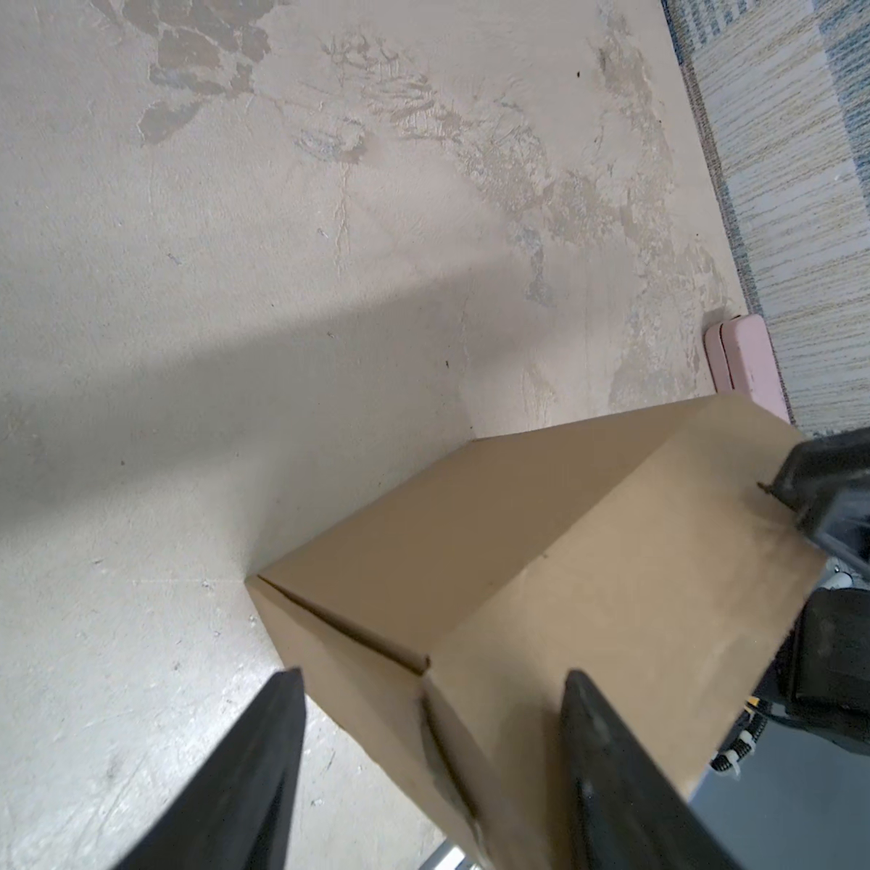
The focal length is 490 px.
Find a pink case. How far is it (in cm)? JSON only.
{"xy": [742, 364], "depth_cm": 44.9}
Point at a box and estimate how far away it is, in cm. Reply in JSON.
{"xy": [597, 545], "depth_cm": 12.4}
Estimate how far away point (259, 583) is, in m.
0.21
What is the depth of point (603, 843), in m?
0.07
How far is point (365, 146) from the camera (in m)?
0.29
